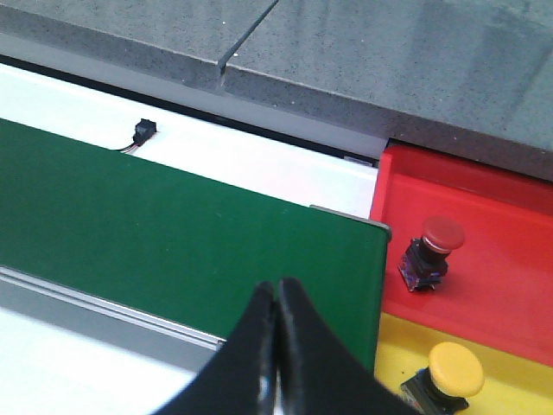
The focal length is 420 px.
Q1. How far off is the spot at (29, 360) from whoever took this picture, in cm?
A1. 34.2

Q2. From the spot at (511, 74), how far is the spot at (29, 360), in cm?
A2. 66.7

Q3. The spot at (511, 74) is how far from the camera, in cm?
A3. 60.8

Q4. Is the spot at (460, 255) less than 20 centimeters away from where the picture was taken? Yes or no?
A4. No.

Q5. Is the spot at (518, 181) nearer to the camera than the spot at (415, 331), or the other way round?
A5. spot at (415, 331)

Q6. So how far away from us is the spot at (352, 234) in this picture, in cm?
A6. 38.4

